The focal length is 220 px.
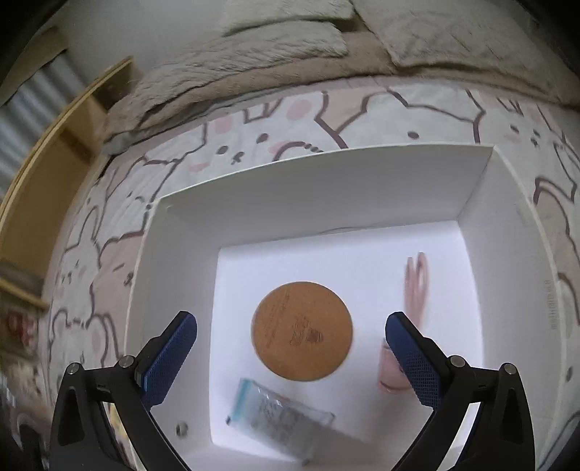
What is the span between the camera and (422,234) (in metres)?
0.212

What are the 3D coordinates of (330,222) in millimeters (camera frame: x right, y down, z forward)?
(38, -26, 218)

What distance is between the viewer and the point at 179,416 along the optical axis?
0.499 feet

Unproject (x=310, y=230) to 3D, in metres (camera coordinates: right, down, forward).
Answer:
(0.019, -0.020, 0.234)

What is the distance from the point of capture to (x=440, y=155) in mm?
127

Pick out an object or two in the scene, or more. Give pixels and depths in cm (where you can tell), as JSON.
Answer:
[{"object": "white box", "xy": [326, 184], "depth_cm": 16.8}, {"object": "round cork coaster", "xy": [301, 330], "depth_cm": 20.2}, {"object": "clear printed sachet", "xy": [279, 416]}, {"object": "pink hair clip", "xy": [416, 279], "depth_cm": 19.7}]

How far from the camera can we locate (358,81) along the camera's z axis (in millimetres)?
383

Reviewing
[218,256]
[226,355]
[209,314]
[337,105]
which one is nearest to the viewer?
[226,355]

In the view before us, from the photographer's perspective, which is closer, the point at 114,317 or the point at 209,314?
the point at 209,314

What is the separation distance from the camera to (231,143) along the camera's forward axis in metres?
0.380

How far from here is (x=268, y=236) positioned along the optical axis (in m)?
0.246

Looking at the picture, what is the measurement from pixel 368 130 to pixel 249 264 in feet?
0.880

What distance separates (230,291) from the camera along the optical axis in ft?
0.821

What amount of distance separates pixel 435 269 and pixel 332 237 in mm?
117

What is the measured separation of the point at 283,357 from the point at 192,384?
4.06 inches

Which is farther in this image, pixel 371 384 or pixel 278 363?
pixel 278 363

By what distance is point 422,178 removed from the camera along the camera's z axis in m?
0.152

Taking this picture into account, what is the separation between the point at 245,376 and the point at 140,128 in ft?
2.302
